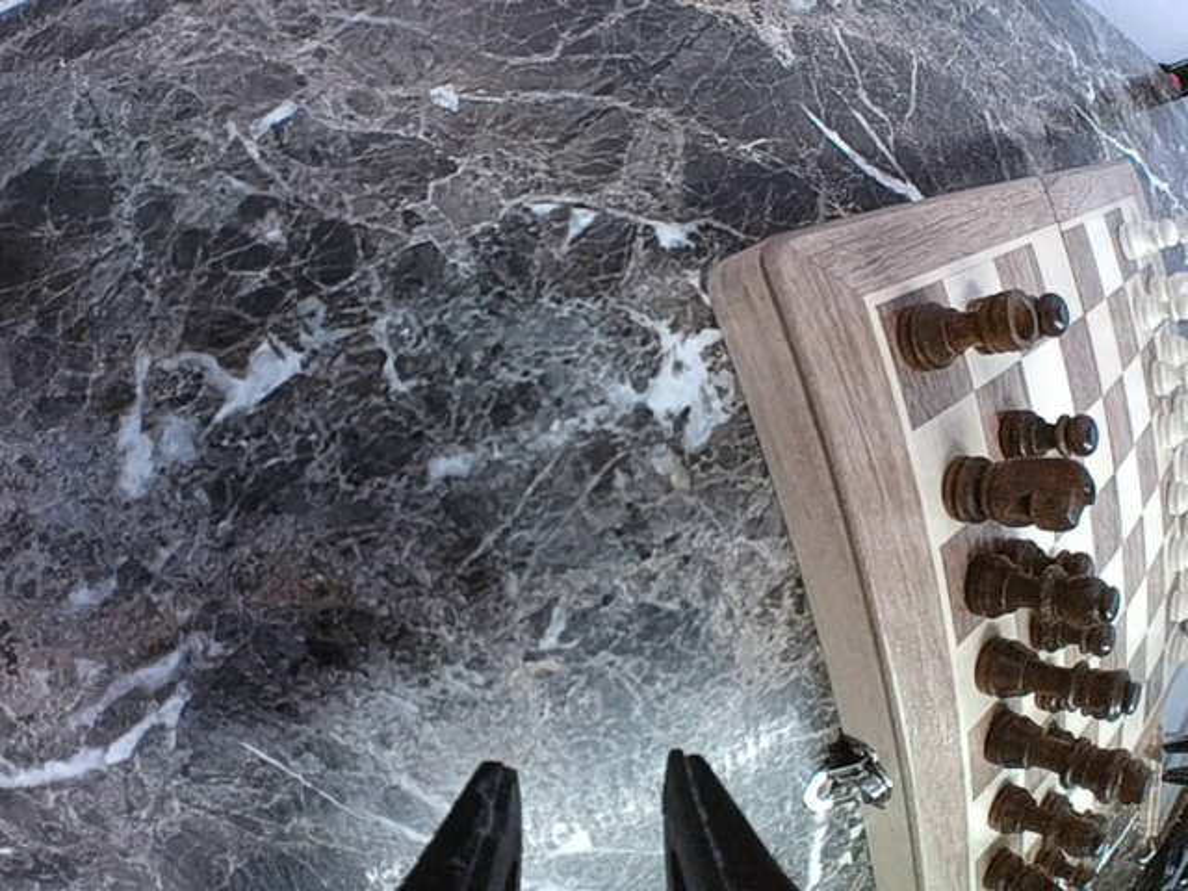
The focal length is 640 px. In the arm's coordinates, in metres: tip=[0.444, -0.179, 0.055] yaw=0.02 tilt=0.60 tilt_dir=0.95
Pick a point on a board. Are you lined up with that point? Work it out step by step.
Board: pixel (864, 431)
Where the gripper would land if lowered vertically: (524, 711)
Gap right in the picture: about 0.070 m
Gap up in the picture: about 0.059 m
Picture right, in the arm's axes = (cos(yaw), sin(yaw)) = (cos(0.02), sin(0.02)) = (1.000, 0.020)
Picture up, in the arm's axes = (-sin(yaw), cos(yaw)) = (-0.020, 1.000)
Move = gap right * picture right + gap up * picture up = 0.070 * (1.000, 0.020) + 0.059 * (-0.020, 1.000) = (0.069, 0.060) m
Target = tip + move = (0.444, -0.179) + (0.069, 0.060) = (0.513, -0.119) m
Length of the move = sqrt(0.069^2 + 0.060^2) = 0.091 m
Lined up (within 0.02 m)? 0.091 >= 0.02, so no
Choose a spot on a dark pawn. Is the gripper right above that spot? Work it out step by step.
Dark pawn: pixel (1025, 435)
Where the gripper would land if lowered vertically: (524, 711)
Gap right in the picture: about 0.130 m
Gap up in the picture: about 0.057 m
Picture right, in the arm's axes = (cos(yaw), sin(yaw)) = (cos(0.02), sin(0.02)) = (1.000, 0.020)
Picture up, in the arm's axes = (-sin(yaw), cos(yaw)) = (-0.020, 1.000)
Move = gap right * picture right + gap up * picture up = 0.130 * (1.000, 0.020) + 0.057 * (-0.020, 1.000) = (0.129, 0.060) m
Target = tip + move = (0.444, -0.179) + (0.129, 0.060) = (0.573, -0.119) m
Length of the move = sqrt(0.129^2 + 0.060^2) = 0.142 m
Lined up (within 0.02 m)? 0.142 >= 0.02, so no
